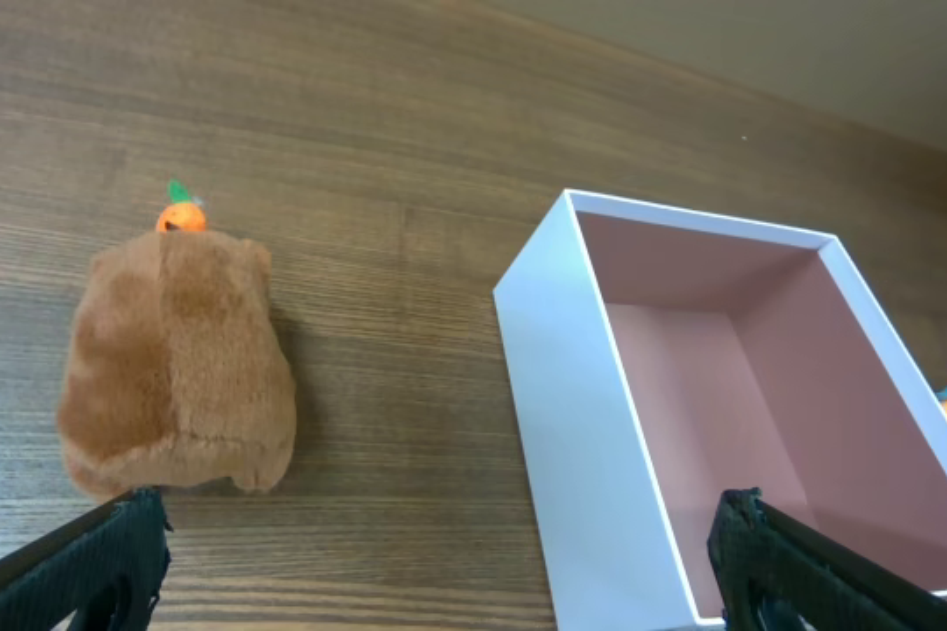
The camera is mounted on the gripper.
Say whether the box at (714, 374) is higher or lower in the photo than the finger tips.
Higher

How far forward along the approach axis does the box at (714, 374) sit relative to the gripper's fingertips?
24.6 centimeters

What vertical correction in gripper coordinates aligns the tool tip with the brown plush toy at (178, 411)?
3.5 centimeters down

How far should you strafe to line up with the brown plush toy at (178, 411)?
8.3 centimeters left

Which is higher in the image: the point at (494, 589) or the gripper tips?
The gripper tips

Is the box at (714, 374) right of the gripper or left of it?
Right

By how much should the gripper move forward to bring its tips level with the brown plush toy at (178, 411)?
7.9 centimeters

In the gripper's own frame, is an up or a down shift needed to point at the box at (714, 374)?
Down

